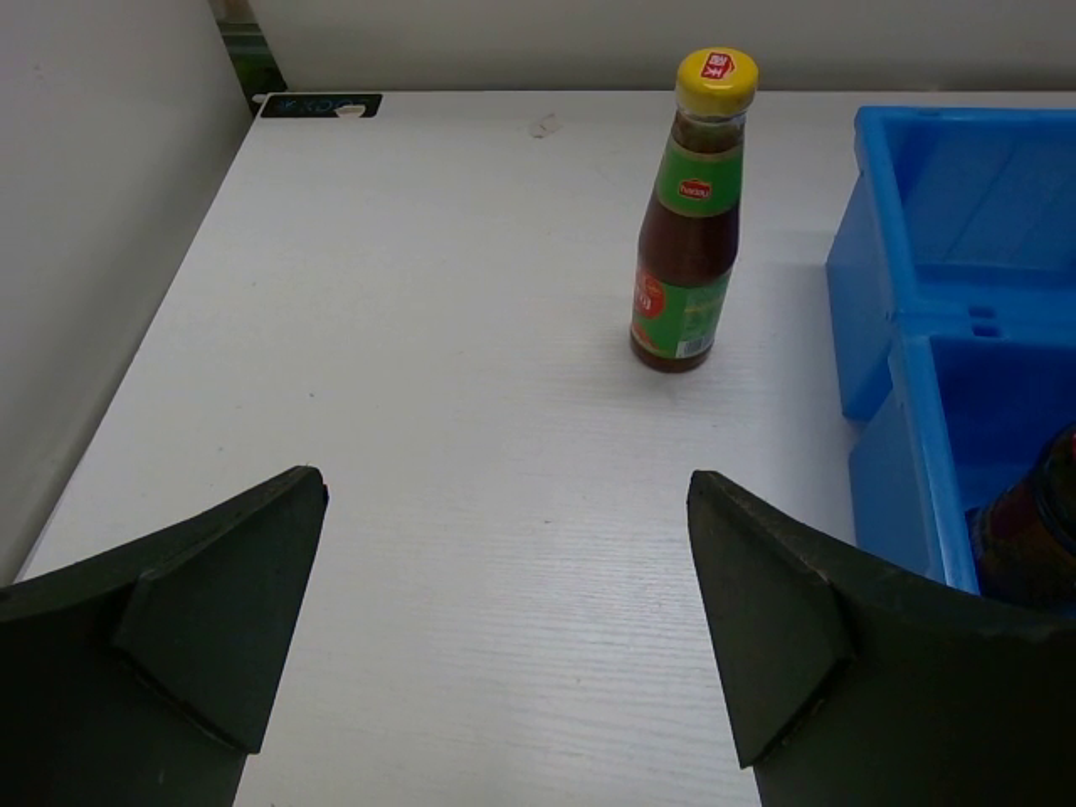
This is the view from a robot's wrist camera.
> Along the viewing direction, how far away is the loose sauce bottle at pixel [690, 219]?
Estimated at 32 centimetres.
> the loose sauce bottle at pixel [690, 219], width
I'd say 4 centimetres.
